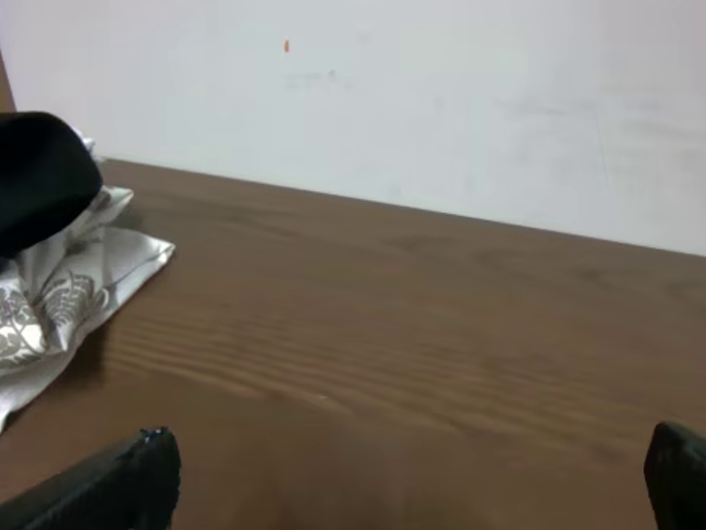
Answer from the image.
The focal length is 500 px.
The dark garment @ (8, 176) sits 307 millimetres from the gripper's fingertips.
